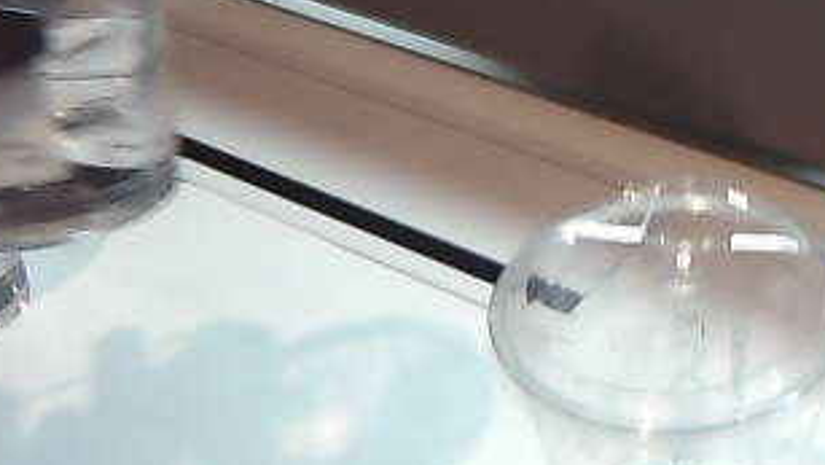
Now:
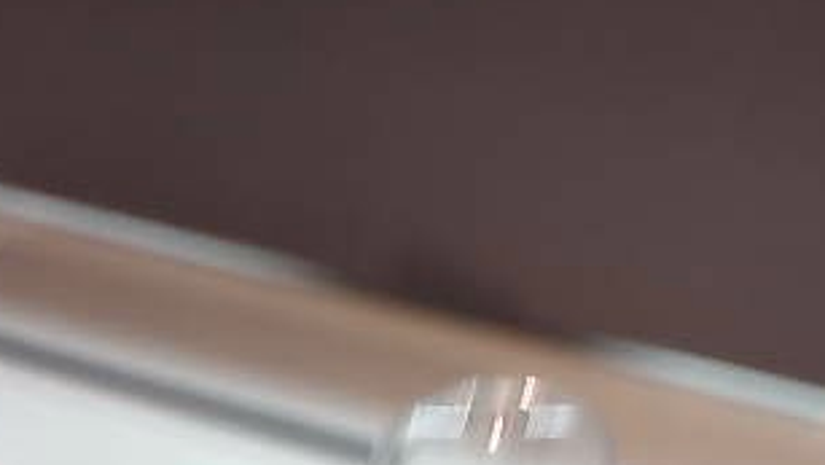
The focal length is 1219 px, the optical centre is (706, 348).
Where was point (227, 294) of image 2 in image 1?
[394, 86]
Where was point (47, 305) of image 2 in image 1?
[196, 85]
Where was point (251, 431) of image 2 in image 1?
[401, 245]
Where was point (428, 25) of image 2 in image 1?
out of view
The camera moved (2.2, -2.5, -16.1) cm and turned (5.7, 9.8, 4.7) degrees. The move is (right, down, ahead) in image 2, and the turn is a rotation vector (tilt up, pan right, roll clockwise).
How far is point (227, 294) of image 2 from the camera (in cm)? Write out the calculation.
Match in image 1: (394, 86)
Lens distortion: small
Corrected for the turn = (394, 86) rotated by (-5.7, -9.8, -4.7) degrees = (149, 235)
Shift in x = 149 - 227 = -78 px
Pixels from centre = 149 - 706 = -557 px
Depth = (focal length · move right - pixels from centre · move ahead) / shift = (1219 · 2.2 - (-557) · (-16.1)) / (-78) = (2681.8 - 8967.7) / (-78) = -6285.9 / (-78) = 80.6 cm
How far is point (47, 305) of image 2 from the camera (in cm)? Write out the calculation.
Match in image 1: (196, 85)
Lens distortion: small
Corrected for the turn = (196, 85) rotated by (-5.7, -9.8, -4.7) degrees = (-77, 246)
Shift in x = -77 - 47 = -124 px
Pixels from centre = -77 - 706 = -783 px
Depth = (focal length · move right - pixels from centre · move ahead) / shift = (1219 · 2.2 - (-783) · (-16.1)) / (-124) = (2681.8 - 12606.3) / (-124) = -9924.5 / (-124) = 80.0 cm
